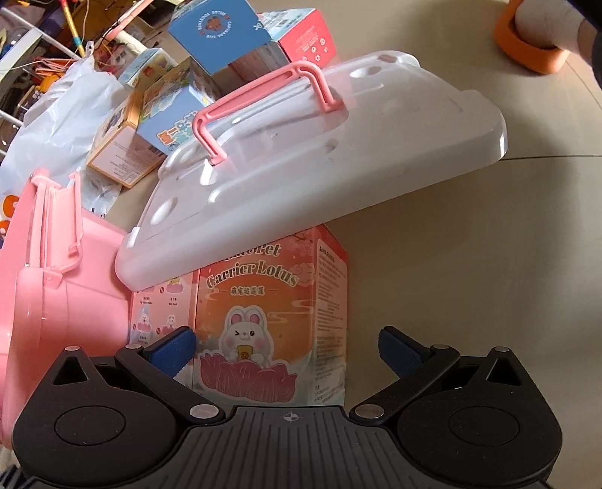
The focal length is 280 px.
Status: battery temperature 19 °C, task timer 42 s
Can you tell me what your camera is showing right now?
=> My gripper is above a tiled floor with a pink plastic bin, a white lid, several colorful printed boxes and a white plastic bag around it.
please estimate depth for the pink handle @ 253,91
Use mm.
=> 167 mm
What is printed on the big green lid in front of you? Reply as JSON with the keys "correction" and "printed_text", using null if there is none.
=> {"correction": "The big lid is white, not green.", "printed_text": null}
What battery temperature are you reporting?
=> My battery temperature is 19 °C.
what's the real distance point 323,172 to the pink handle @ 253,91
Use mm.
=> 94 mm
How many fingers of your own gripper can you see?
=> I can see two gripper fingers.
